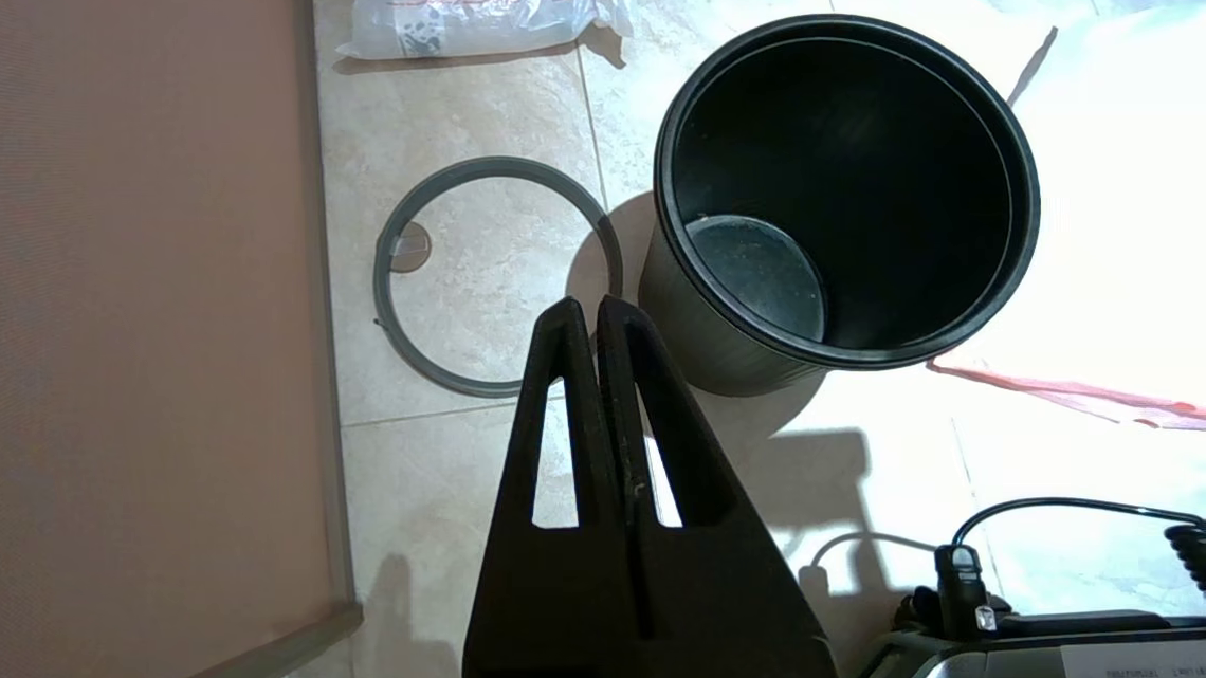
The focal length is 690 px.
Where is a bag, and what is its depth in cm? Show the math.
Location: (437, 6)
Opposite edges: (352, 10), (629, 10)
Size in the image = 629 - 352 = 277 px
Real size ≈ 30.9 cm
Depth = focal length * real size / size in the image = 690 * 30.9 / 277 = 77.0 cm
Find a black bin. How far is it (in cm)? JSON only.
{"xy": [846, 237], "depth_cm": 67.2}
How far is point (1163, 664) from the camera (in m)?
0.407
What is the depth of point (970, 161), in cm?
49.3
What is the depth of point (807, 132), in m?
0.592
